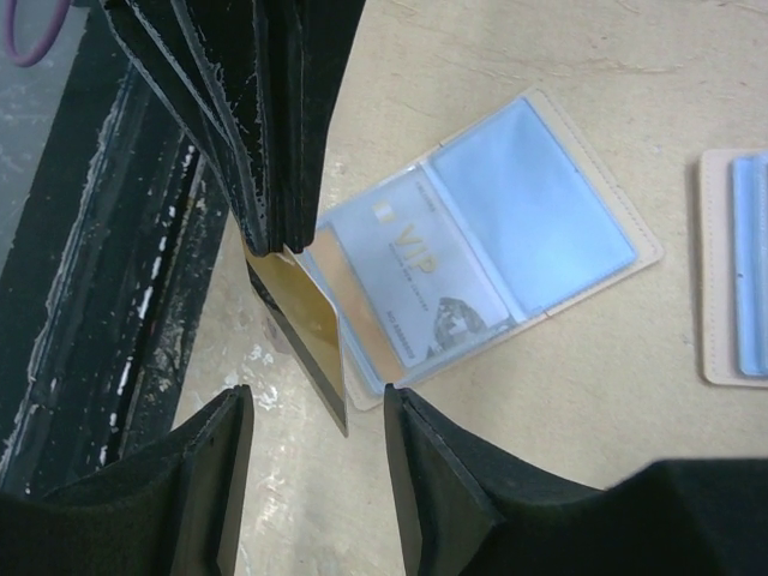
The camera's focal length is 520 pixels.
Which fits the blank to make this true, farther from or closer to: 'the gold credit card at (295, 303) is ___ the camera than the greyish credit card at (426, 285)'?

Closer to.

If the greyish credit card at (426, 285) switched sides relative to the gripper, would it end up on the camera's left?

Yes.

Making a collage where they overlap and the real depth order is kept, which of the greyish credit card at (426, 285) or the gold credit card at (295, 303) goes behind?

The greyish credit card.

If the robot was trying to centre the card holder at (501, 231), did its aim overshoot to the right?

No.

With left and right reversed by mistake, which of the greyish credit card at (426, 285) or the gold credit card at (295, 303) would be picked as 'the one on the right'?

The gold credit card.

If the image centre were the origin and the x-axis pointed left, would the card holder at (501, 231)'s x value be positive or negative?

Negative.

